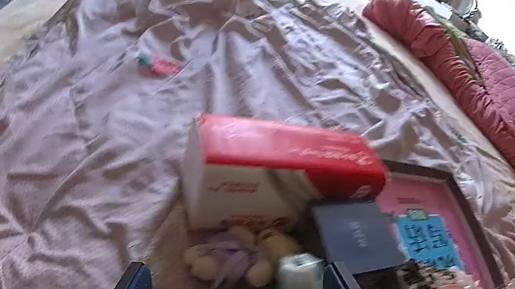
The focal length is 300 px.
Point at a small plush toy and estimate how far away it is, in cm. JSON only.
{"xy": [230, 255], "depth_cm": 22.1}
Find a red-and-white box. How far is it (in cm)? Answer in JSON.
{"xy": [255, 173], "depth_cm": 22.0}
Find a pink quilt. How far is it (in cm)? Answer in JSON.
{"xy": [491, 102], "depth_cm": 69.5}
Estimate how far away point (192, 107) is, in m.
0.368
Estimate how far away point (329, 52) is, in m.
0.604
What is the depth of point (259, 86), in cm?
42.2
